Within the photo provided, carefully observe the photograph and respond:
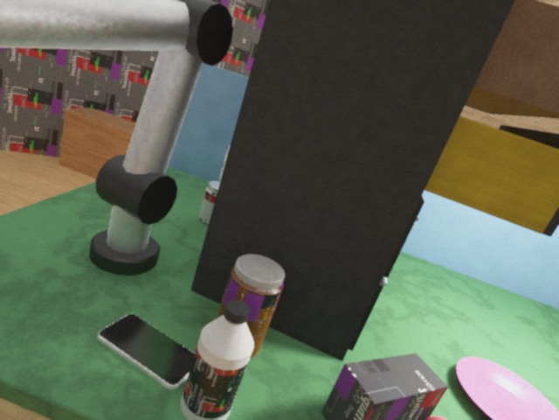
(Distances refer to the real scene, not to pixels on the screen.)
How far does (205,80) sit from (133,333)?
93.1 centimetres

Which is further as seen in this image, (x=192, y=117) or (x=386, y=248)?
(x=192, y=117)

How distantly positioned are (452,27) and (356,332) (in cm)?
50.5

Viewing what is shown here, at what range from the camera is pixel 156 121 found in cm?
64.4

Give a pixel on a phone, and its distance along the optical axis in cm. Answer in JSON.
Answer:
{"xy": [148, 350], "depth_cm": 54.9}

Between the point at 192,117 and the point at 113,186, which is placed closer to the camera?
the point at 113,186

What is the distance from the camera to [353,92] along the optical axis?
0.552 metres

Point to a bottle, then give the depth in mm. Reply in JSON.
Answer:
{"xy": [218, 365], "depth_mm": 441}

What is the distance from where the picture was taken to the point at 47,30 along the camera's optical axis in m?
0.422

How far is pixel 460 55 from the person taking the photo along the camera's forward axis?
503 mm

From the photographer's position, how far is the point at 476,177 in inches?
21.91

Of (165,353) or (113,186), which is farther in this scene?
(113,186)

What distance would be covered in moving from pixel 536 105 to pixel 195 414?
0.613 metres

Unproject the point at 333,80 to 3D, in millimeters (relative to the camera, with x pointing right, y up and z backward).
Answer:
(80, 193, -555)

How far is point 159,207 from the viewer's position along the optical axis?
69.7 centimetres

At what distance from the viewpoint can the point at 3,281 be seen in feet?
1.951

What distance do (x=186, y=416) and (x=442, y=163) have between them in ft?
1.658

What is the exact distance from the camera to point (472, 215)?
4.076 ft

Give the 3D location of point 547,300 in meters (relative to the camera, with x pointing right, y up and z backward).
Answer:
(0.924, -0.312, -1.285)

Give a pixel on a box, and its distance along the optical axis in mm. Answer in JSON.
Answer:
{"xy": [385, 390], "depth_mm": 498}
